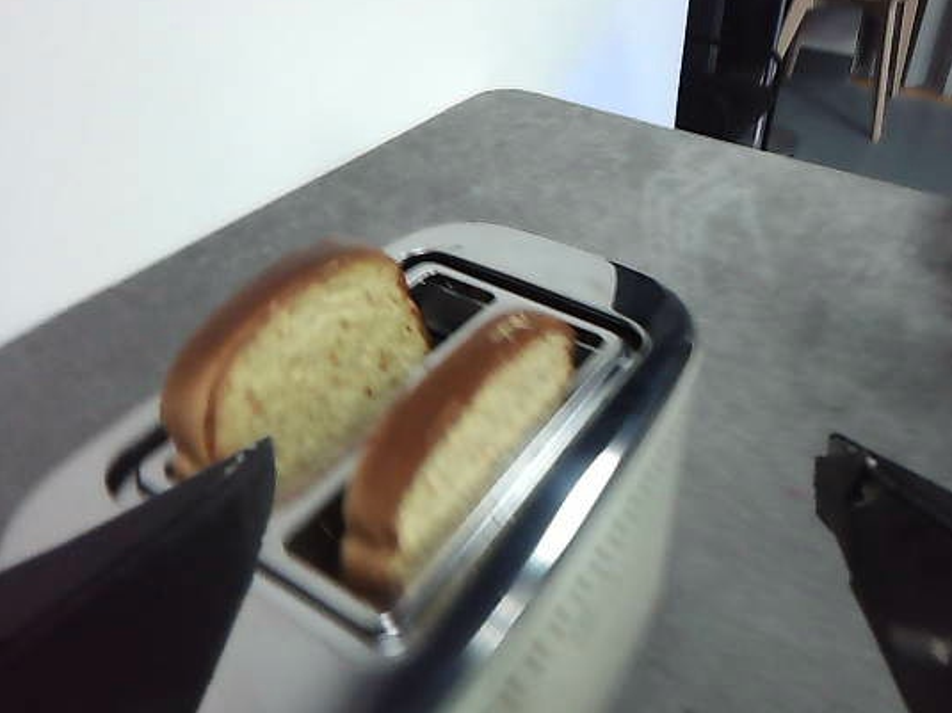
From the camera, which is not to the right of the other, the boxy cream toaster at 502,530 or the bread at 298,370? Answer: The bread.
To bring the boxy cream toaster at 502,530 into the middle of the view after focusing on the bread at 298,370, should I tell the operator to pan left or right? Answer: Right.
If this image loads line by line from the top down, which of the bread at 298,370 or the boxy cream toaster at 502,530 appears on screen first? Answer: The bread.
